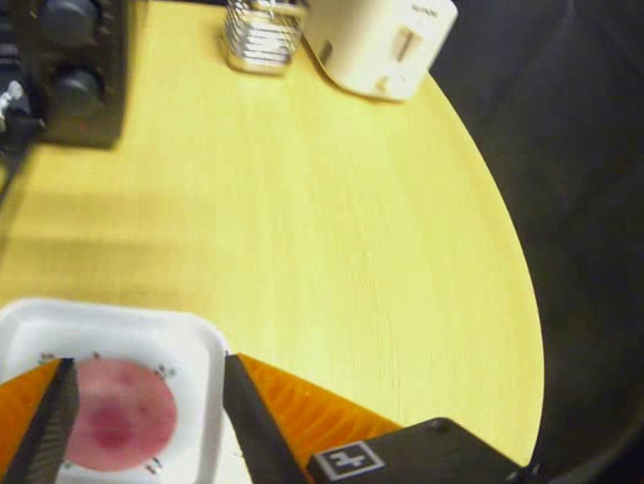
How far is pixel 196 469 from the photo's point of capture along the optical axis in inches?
7.88

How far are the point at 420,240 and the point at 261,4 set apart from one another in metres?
0.303

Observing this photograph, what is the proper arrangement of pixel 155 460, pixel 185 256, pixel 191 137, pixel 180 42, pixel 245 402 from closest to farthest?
pixel 245 402
pixel 155 460
pixel 185 256
pixel 191 137
pixel 180 42

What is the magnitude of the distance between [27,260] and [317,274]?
21.1 cm

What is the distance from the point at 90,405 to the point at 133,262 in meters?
0.116

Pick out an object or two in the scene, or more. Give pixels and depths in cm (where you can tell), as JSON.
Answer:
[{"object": "wooden table", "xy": [309, 233], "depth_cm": 31.8}, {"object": "white square plate", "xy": [177, 349], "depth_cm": 23.2}, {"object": "cream pop-up toaster", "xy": [381, 15], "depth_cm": 35.1}, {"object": "wire holder", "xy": [266, 28]}]

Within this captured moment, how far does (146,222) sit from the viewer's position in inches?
10.54

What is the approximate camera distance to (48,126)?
0.243 meters

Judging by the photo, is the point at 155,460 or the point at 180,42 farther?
the point at 180,42

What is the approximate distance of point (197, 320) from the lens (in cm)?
23.4

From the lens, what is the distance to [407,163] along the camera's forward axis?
41.0 cm

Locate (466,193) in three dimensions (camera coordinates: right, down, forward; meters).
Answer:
(0.167, -0.054, 0.426)

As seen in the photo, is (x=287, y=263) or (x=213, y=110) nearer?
(x=287, y=263)

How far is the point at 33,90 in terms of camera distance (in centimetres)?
20.7

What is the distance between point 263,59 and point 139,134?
186 millimetres

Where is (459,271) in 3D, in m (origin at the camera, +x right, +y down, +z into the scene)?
(0.134, 0.033, 0.363)

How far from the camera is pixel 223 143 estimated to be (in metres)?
0.335

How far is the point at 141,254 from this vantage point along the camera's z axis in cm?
25.5
